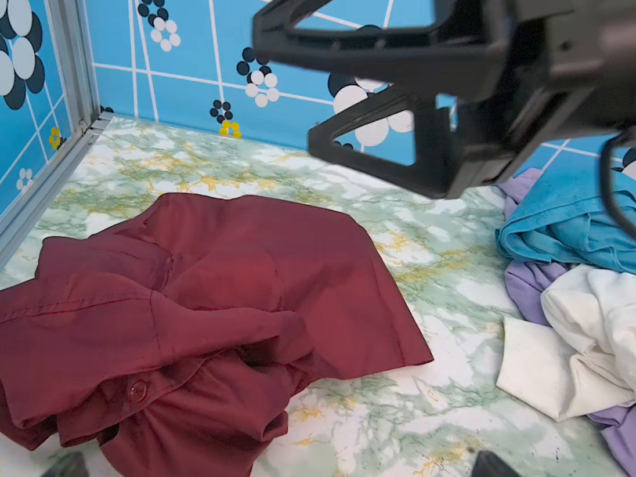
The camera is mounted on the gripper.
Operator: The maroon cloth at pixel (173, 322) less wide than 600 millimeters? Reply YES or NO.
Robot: YES
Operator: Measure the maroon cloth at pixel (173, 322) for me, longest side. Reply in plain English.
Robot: The physical length of the maroon cloth at pixel (173, 322) comes to roughly 359 millimeters.
